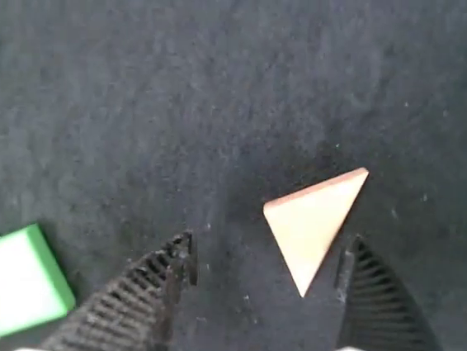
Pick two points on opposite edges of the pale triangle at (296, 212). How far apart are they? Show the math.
True size ≈ 2.5 cm
Edges: (273, 200), (336, 234)
Size in pixels = √((336 − 273)² + (234 − 200)²) = 72 px
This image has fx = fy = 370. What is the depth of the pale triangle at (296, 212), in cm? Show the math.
Distance from the camera = focal length × true size / size in pixels = 370 × 2.5 / 72 = 12.8 cm
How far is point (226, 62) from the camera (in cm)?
12.3
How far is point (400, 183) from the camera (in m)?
0.129
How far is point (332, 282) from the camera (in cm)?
14.3
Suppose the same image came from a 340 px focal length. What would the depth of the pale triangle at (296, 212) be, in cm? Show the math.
Distance from the camera = focal length × true size / size in pixels = 340 × 2.5 / 72 = 11.8 cm
